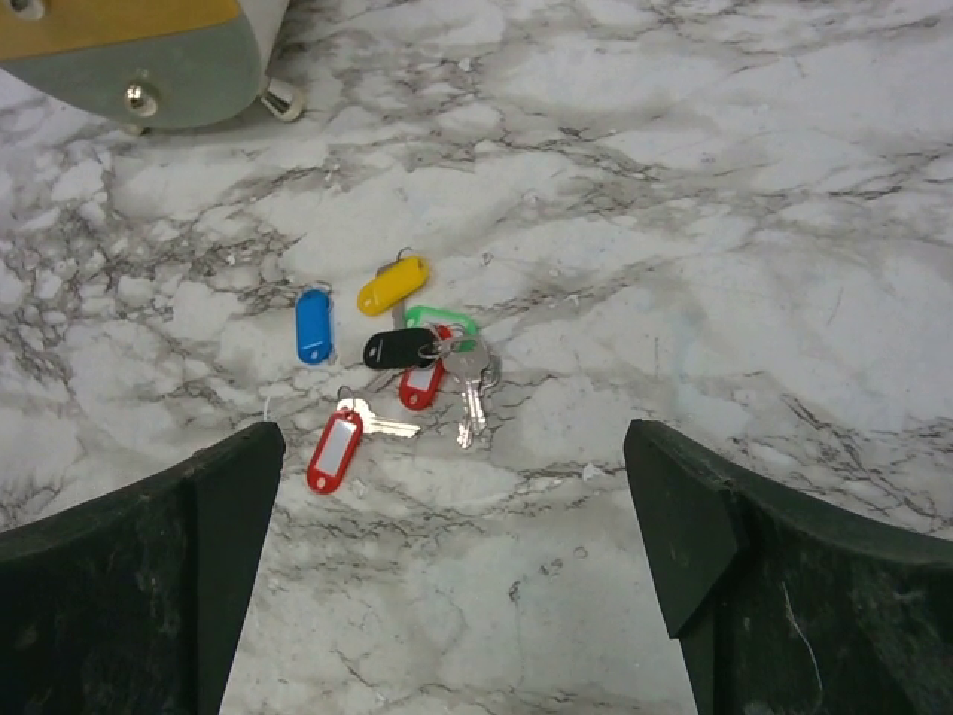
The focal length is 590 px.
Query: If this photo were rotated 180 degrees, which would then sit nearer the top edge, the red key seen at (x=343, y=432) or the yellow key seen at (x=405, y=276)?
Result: the red key
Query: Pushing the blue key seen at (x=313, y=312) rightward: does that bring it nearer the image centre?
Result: yes
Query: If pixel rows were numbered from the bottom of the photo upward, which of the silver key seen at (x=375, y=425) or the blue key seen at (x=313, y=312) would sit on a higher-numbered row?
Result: the blue key
